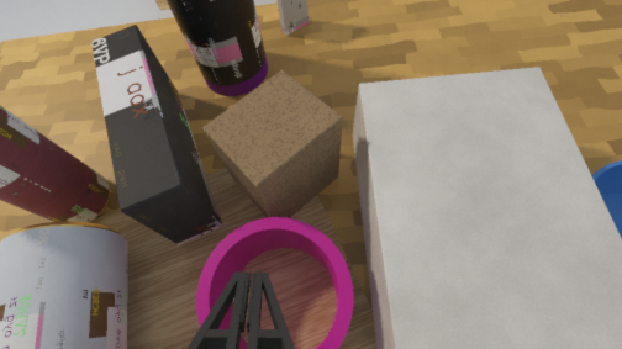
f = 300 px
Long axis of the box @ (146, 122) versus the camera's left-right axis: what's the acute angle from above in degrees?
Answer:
65 degrees
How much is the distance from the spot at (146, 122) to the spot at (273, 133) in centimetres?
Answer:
8.8cm
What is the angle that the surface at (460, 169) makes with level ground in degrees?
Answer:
0 degrees
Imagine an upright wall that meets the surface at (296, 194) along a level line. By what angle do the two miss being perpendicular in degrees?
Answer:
90 degrees
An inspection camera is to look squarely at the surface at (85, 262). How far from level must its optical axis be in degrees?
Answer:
35 degrees
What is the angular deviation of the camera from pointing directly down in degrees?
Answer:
28 degrees
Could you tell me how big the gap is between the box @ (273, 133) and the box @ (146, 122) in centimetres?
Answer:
2.2cm
